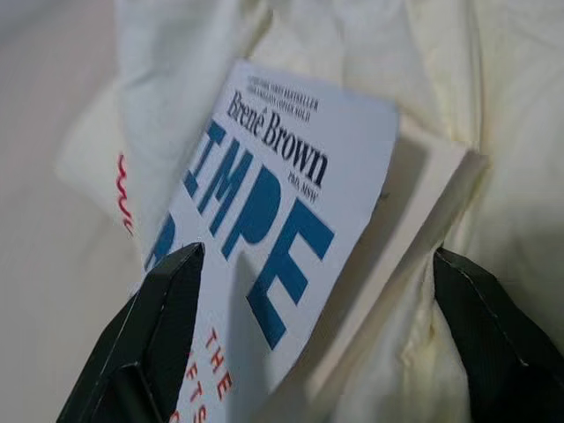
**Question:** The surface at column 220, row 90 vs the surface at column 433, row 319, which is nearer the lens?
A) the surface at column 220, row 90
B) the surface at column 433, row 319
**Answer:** B

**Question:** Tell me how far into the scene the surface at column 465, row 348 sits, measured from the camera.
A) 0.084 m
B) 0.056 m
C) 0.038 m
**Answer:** A

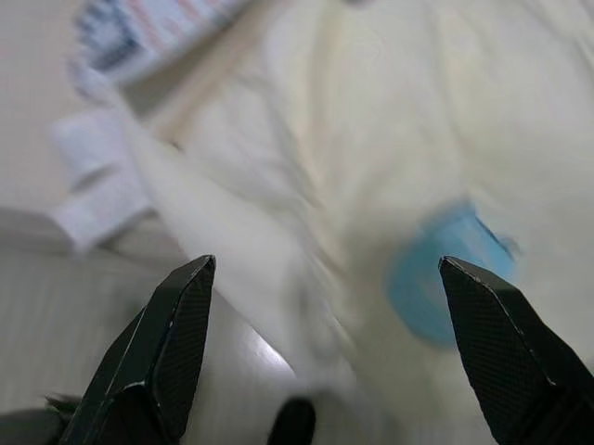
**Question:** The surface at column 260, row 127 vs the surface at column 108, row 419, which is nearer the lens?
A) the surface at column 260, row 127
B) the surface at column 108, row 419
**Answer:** B

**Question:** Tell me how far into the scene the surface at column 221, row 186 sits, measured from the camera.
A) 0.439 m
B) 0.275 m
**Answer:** B

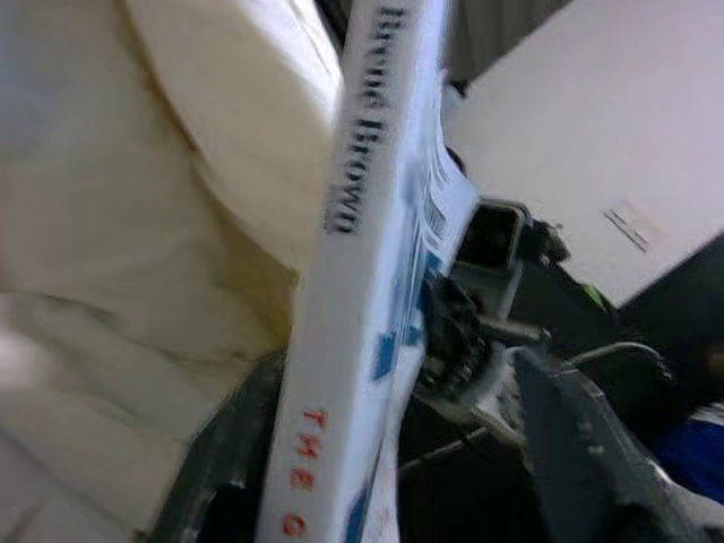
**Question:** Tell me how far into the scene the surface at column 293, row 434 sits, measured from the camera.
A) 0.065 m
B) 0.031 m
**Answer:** A

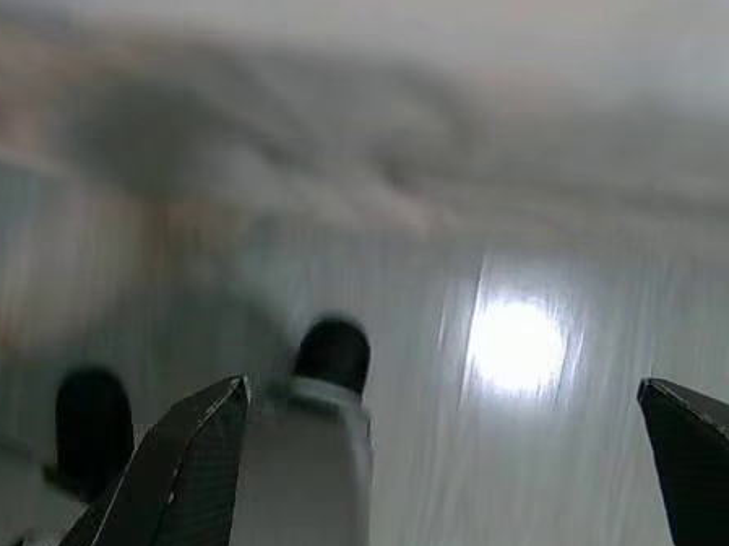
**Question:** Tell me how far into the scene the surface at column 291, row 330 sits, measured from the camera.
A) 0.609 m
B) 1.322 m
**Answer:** A

